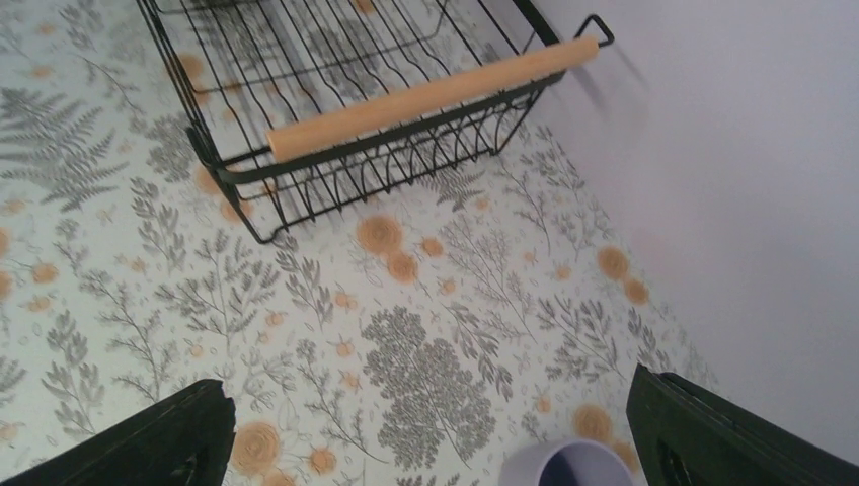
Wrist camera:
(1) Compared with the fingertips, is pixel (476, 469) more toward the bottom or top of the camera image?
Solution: bottom
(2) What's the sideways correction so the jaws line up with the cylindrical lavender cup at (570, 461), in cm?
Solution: 10.6 to the right
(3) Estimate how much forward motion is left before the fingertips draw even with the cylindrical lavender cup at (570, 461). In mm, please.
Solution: 172
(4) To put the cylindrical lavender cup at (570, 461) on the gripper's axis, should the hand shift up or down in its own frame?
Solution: down
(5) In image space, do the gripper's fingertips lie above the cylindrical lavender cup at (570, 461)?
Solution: yes
